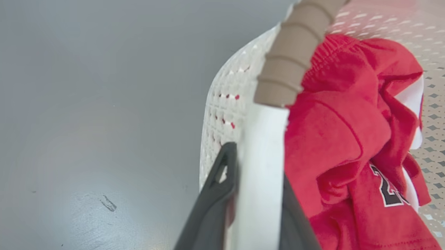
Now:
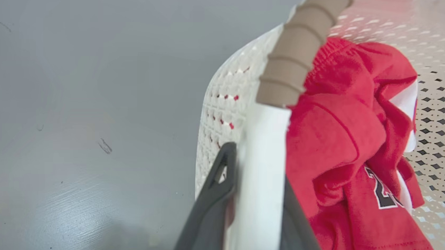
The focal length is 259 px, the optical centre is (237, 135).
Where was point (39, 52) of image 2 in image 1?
out of view
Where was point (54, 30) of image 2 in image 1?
[12, 41]
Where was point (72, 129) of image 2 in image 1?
[53, 218]
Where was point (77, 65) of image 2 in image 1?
[59, 107]
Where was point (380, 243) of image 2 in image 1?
moved
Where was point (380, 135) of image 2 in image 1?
moved
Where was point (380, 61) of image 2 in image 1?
moved
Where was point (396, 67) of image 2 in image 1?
moved
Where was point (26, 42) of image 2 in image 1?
out of view
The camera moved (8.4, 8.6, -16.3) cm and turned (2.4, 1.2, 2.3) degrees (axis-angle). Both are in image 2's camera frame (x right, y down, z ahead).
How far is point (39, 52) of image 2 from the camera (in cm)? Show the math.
Match in image 1: out of view, so can't triangulate
Depth by eye ≈ 32.1 cm
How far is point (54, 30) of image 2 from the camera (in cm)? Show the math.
Match in image 1: (12, 41)
Lens distortion: too large to triangulate
Depth by eye ≈ 32.3 cm
